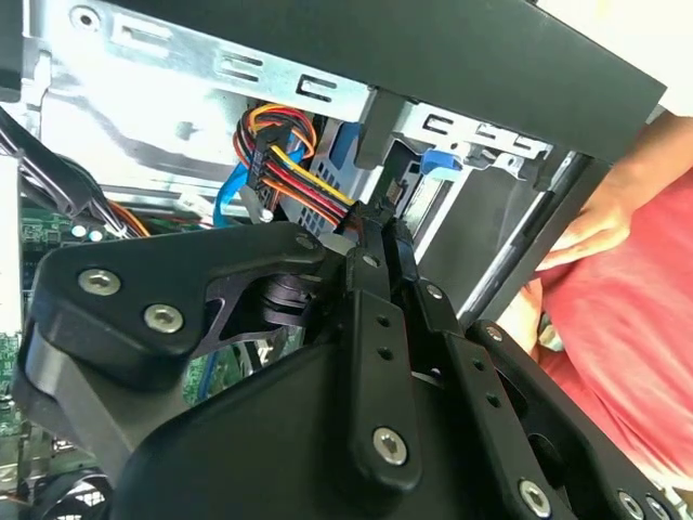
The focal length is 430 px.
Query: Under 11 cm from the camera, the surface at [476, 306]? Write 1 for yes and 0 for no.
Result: 0
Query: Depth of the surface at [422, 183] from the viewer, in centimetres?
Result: 18.0 cm
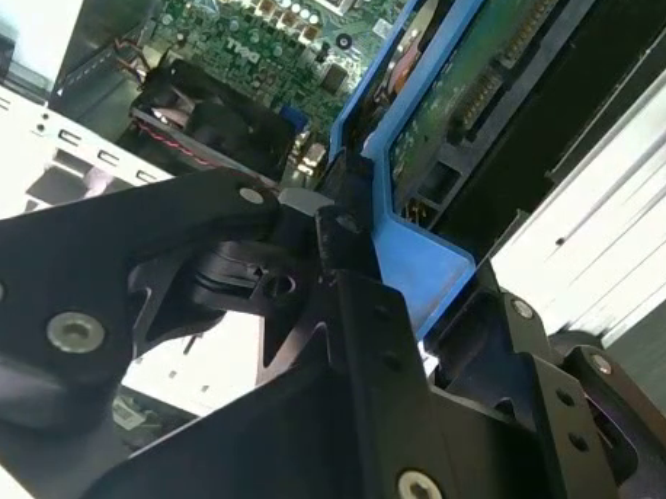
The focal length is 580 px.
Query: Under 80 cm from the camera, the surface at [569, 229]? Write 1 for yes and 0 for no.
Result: 1
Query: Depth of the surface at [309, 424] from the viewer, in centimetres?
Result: 7.8 cm
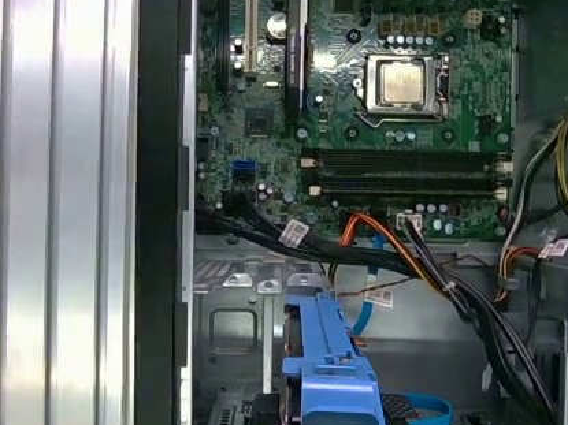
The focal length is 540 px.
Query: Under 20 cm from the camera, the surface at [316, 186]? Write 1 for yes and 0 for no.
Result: 0
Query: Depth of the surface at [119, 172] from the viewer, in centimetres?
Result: 43.5 cm
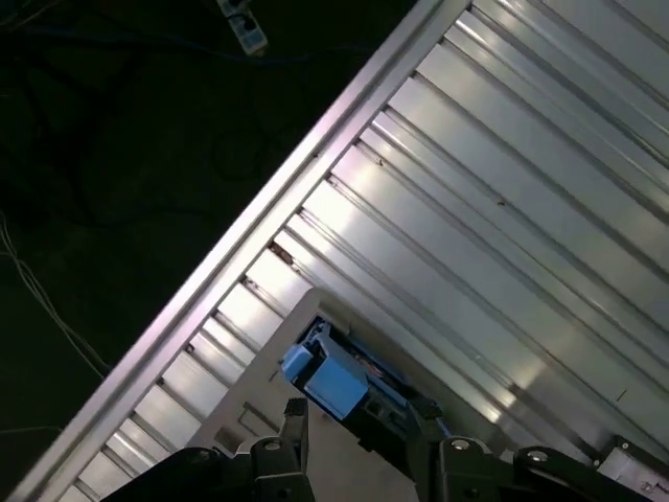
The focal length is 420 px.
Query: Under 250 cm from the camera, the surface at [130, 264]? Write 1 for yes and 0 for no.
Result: 1
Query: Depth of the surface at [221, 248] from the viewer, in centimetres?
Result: 37.3 cm
